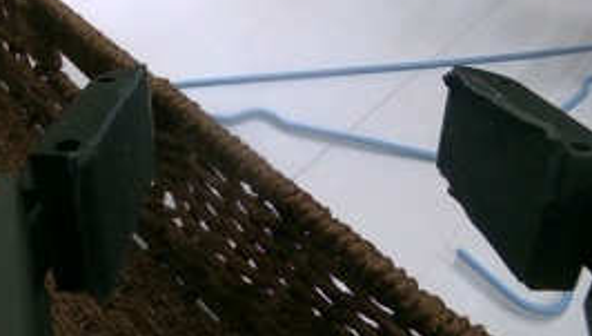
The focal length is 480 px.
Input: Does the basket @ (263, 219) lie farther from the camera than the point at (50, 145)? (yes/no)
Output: yes
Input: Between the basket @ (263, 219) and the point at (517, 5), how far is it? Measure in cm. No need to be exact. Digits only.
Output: 40
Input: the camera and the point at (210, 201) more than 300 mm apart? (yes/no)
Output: no
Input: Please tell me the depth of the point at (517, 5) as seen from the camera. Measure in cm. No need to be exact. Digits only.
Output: 45
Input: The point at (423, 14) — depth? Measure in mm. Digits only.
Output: 422
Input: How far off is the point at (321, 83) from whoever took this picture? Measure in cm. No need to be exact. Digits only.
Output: 35
